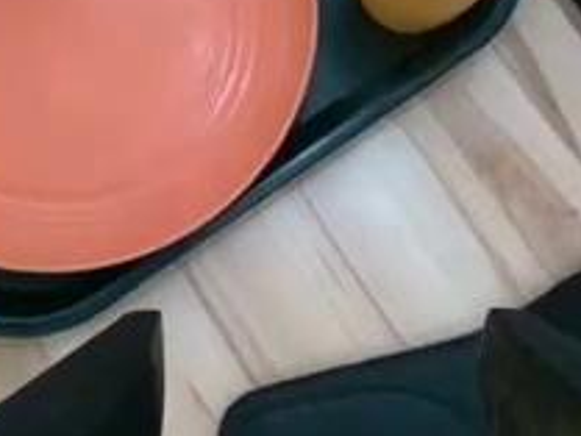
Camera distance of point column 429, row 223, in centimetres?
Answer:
Roughly 46.1 cm from the viewpoint.
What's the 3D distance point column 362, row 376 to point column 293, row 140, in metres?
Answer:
Estimated: 0.121 m.
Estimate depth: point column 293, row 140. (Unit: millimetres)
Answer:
The camera is 452 mm from point column 293, row 140.
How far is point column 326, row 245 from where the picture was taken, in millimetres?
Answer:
Close to 456 mm.
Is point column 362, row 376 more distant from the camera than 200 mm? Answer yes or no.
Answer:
yes
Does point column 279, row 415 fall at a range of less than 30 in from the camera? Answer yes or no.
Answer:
yes
